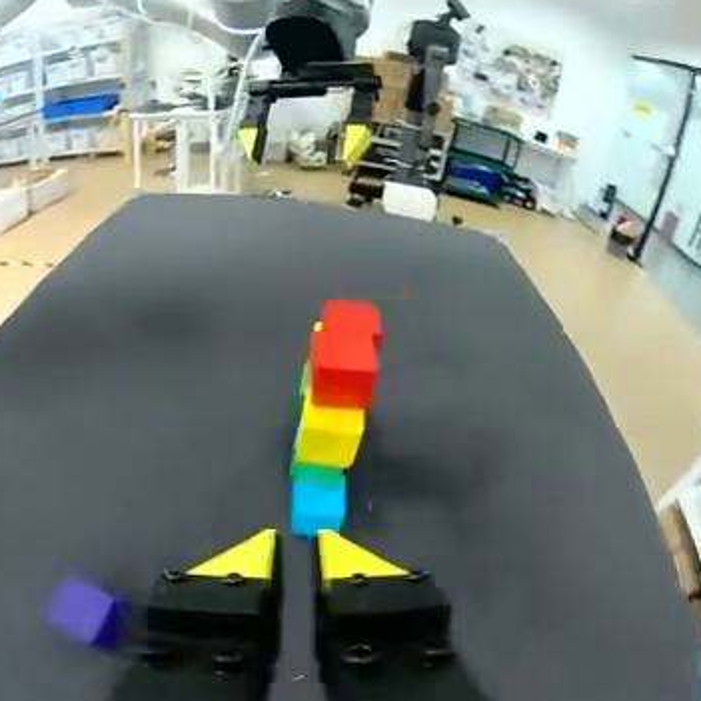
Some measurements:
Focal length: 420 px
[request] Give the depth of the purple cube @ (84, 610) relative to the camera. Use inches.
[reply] 6.8 in
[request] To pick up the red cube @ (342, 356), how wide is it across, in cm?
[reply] 3.3 cm
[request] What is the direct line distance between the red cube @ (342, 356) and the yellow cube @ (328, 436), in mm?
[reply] 43 mm
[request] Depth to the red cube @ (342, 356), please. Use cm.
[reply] 20.7 cm
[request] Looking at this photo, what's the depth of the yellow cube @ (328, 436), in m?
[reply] 0.219 m
